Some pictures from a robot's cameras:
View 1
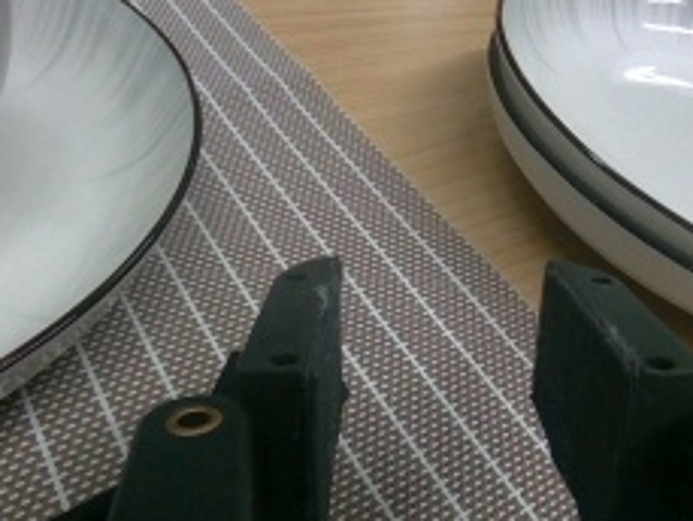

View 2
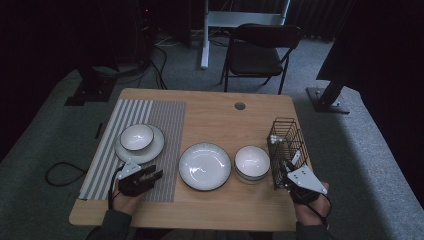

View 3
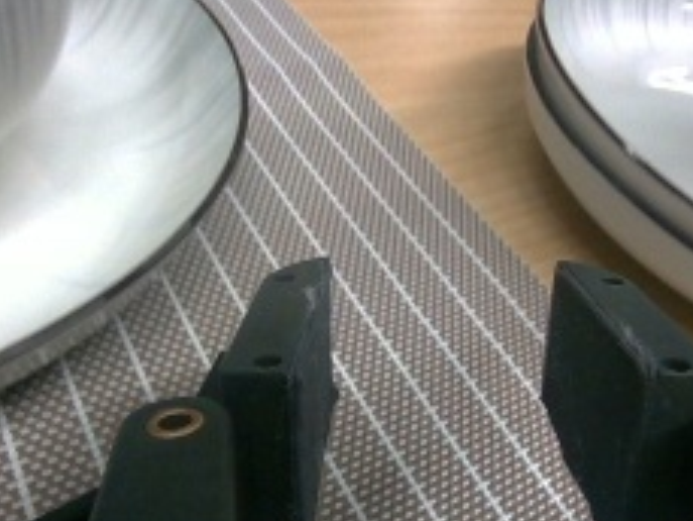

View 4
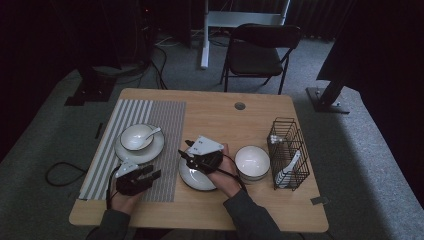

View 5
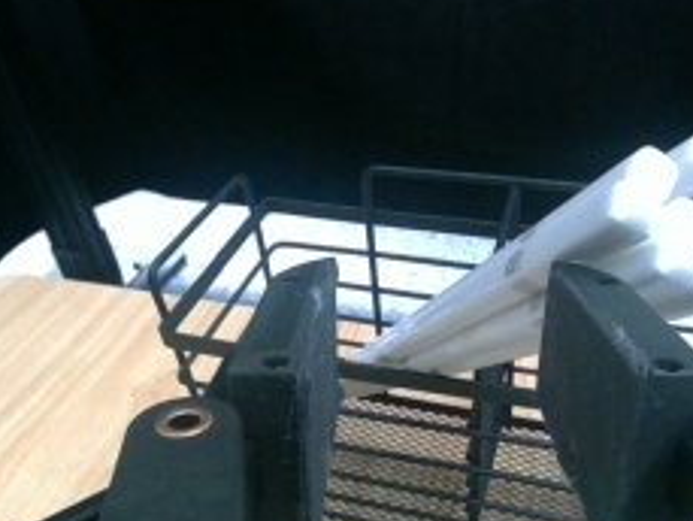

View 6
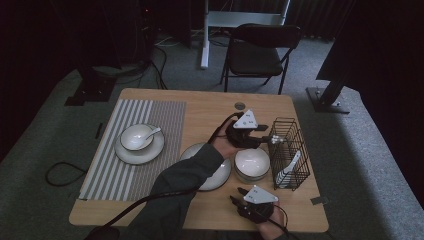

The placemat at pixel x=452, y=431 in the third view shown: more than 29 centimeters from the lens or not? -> no
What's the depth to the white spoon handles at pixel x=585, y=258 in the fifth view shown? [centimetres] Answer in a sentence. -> The picture puts the white spoon handles at pixel x=585, y=258 in the fifth view shown at a depth of 10.2 centimeters.
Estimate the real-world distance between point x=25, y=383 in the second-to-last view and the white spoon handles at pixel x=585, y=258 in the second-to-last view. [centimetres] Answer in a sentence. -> A straight line from point x=25, y=383 in the second-to-last view to the white spoon handles at pixel x=585, y=258 in the second-to-last view would be 36.4 centimeters long.
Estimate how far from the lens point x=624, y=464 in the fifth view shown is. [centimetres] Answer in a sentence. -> Point x=624, y=464 in the fifth view shown sits 7.4 centimeters from the camera.
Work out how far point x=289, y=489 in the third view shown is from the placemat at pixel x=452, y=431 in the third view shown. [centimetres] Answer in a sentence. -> Point x=289, y=489 in the third view shown and the placemat at pixel x=452, y=431 in the third view shown sit about 7.7 centimeters from each other.
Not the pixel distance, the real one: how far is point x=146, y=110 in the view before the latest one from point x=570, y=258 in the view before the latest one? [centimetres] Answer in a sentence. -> The Euclidean distance from point x=146, y=110 in the view before the latest one to point x=570, y=258 in the view before the latest one measures 138.2 centimeters.
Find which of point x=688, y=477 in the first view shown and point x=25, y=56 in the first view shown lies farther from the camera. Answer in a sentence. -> Ranking point x=688, y=477 in the first view shown and point x=25, y=56 in the first view shown by depth, the farther comes out as point x=25, y=56 in the first view shown.
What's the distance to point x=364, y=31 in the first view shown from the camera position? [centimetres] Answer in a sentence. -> Seen from the camera, point x=364, y=31 in the first view shown lies at a depth of 26.2 centimeters.
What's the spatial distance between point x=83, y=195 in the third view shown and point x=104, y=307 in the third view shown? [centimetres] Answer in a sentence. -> distance from point x=83, y=195 in the third view shown to point x=104, y=307 in the third view shown is roughly 5.7 centimeters
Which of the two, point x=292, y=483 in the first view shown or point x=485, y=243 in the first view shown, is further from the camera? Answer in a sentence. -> For point x=292, y=483 in the first view shown versus point x=485, y=243 in the first view shown, the deeper object is point x=485, y=243 in the first view shown.
